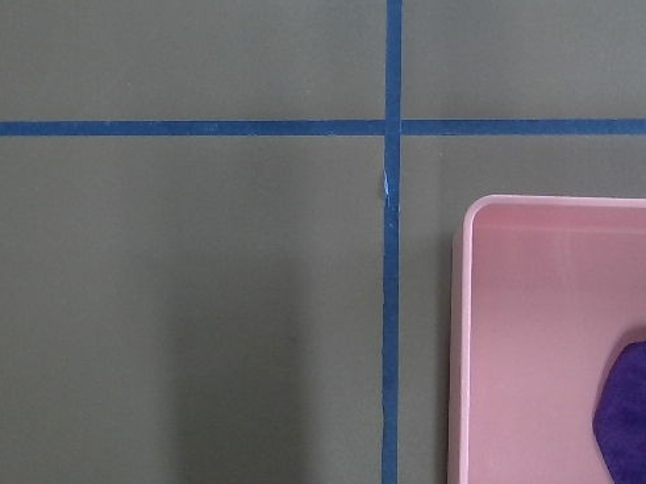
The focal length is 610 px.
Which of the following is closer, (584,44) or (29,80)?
(584,44)

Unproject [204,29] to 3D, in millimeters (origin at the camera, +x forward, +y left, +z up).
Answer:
(402, 79, 142)

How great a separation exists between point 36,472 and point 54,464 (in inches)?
0.54

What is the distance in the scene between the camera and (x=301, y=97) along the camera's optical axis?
1.304 feet

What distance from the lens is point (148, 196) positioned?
1.328ft

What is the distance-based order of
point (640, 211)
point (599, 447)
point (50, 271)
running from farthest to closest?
point (50, 271), point (599, 447), point (640, 211)

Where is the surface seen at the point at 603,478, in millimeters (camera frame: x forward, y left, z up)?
(379, -172, -145)

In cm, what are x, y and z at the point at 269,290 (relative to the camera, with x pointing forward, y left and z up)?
(39.9, 3.5, -3.1)

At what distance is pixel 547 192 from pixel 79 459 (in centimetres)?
35.1

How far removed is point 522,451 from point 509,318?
3.24 inches

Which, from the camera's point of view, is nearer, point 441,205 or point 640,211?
point 640,211

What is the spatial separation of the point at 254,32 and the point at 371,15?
78mm

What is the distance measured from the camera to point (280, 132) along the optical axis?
398mm

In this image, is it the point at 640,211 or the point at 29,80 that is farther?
the point at 29,80

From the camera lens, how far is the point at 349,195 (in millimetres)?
395

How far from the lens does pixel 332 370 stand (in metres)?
0.40

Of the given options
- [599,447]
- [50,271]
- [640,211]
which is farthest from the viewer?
[50,271]

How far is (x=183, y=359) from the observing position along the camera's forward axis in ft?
1.32

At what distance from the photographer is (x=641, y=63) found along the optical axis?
38.1 centimetres

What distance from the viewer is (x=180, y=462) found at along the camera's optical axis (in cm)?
40.2

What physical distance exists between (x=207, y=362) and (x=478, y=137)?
229 mm

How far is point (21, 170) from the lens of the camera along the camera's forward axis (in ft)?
1.35
